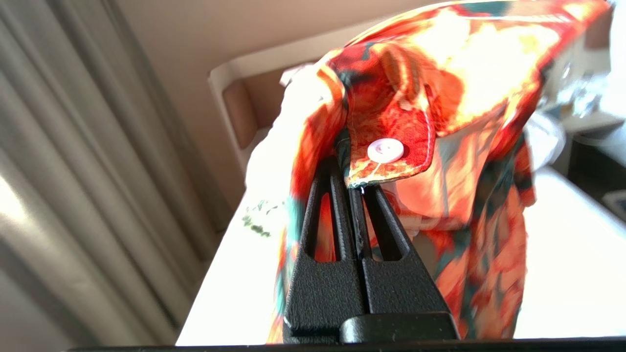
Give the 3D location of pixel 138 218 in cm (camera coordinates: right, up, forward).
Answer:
(-76.6, -17.0, 139.8)

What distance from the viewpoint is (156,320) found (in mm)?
1392

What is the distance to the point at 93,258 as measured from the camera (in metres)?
1.145

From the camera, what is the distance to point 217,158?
6.683 ft

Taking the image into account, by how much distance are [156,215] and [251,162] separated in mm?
619

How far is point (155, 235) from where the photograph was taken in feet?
5.008

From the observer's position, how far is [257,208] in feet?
3.818

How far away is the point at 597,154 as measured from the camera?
4.751ft

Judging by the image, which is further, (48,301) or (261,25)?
(261,25)

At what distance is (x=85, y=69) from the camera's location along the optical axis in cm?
133.6

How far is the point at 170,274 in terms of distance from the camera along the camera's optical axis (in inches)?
59.71

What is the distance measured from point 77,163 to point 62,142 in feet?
0.281

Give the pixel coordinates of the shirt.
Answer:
(460, 122)

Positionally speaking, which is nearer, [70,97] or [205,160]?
[70,97]

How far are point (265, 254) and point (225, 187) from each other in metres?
1.235

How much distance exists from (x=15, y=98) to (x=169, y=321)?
1.077 m

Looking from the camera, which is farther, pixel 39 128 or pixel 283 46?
pixel 283 46

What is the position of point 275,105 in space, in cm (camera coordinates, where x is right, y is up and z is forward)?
(-20.0, 40.9, 173.4)
